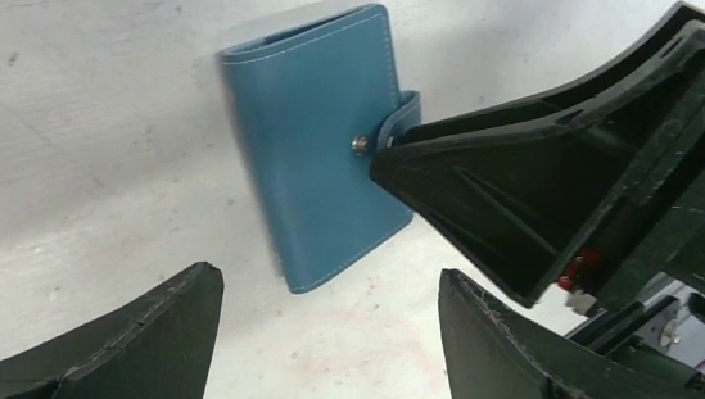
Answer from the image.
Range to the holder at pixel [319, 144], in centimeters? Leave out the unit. 22
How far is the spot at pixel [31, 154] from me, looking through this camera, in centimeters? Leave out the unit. 18
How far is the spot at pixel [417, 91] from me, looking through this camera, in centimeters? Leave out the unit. 26
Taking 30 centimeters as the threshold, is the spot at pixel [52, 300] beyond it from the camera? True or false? False
